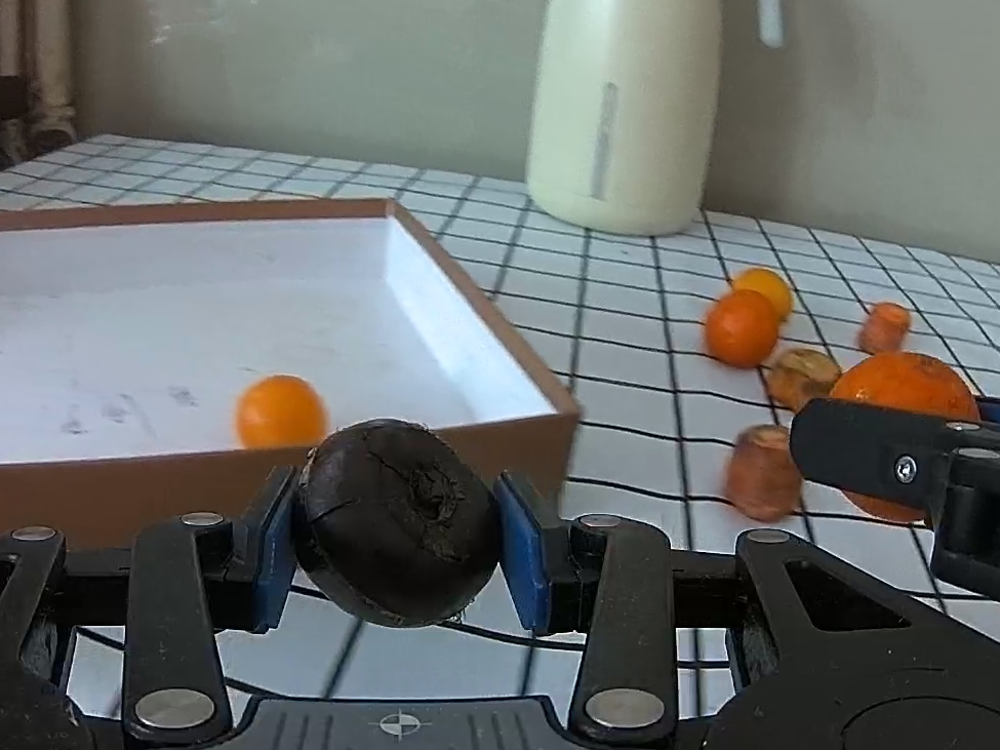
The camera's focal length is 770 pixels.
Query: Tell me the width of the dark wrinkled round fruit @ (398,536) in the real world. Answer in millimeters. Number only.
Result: 39
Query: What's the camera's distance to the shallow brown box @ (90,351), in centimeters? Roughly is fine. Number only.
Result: 32
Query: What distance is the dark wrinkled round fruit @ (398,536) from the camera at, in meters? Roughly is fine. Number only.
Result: 0.13
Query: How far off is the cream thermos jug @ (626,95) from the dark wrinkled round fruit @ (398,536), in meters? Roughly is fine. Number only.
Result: 0.43
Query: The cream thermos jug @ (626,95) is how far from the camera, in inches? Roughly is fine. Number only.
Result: 19
